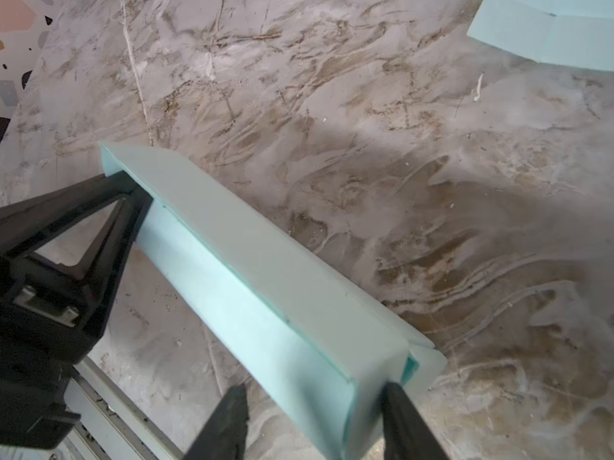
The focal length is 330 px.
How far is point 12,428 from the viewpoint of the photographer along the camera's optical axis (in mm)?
127

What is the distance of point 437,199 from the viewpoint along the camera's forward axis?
0.698 ft

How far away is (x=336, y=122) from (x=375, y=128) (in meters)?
0.032

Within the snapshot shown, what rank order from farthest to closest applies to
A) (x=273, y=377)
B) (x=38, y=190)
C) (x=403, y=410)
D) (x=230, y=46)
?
(x=38, y=190), (x=230, y=46), (x=273, y=377), (x=403, y=410)

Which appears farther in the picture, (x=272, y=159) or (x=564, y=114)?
(x=272, y=159)

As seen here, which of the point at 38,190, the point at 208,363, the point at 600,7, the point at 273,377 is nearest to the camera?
the point at 273,377

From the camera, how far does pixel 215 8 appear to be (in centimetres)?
34.3

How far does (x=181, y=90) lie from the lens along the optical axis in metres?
0.342

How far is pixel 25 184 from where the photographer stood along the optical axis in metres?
0.444

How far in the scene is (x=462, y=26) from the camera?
224 mm

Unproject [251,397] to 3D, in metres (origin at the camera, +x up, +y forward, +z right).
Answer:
(-0.112, 0.247, -0.039)

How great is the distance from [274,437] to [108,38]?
1.546 ft

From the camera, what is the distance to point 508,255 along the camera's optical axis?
0.190 m

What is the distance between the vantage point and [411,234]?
0.216m

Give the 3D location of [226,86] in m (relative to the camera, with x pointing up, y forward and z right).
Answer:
(0.130, 0.315, -0.077)

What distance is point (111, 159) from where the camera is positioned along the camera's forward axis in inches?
6.23

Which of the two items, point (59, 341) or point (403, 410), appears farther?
point (59, 341)

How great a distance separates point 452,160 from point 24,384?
0.236 m

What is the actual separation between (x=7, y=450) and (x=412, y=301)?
0.430 metres

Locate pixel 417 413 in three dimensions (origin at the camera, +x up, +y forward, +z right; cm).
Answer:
(-4.1, 8.2, 2.7)

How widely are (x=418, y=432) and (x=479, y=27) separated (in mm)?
221

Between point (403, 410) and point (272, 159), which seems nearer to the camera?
point (403, 410)

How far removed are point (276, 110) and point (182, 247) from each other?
17.0 cm
